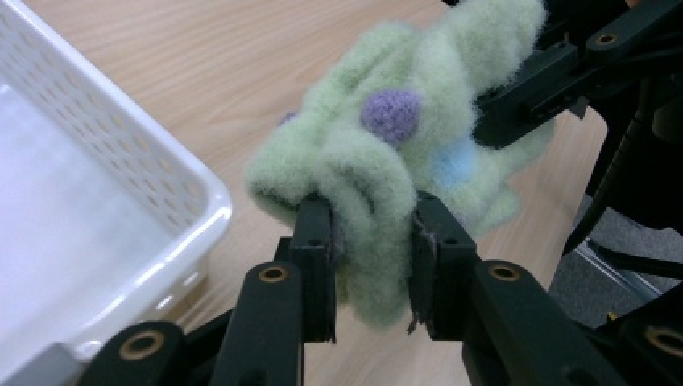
From the lens, the cloth near (395, 161) is about 8.5 cm away.
Of the pair point (414, 335) and point (509, 123), the one farther out is point (414, 335).
In this image, point (144, 256) is behind point (598, 50) by roughly 8.2 cm.
The distance separating point (509, 123) and the cloth near (395, 161) is roughly 4.6 cm.
In this image, the depth of point (435, 36) is roughly 10.8 cm.
In camera coordinates, point (342, 20) has a depth of 36.1 cm.
Relative to the camera, point (65, 29) sits at a depth of 25.2 cm.
